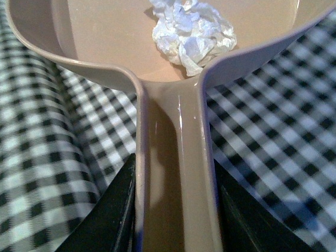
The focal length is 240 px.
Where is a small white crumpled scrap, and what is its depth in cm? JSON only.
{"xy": [189, 27], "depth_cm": 15.9}
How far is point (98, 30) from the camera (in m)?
0.191
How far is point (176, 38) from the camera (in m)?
0.162
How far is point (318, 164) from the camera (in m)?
0.178
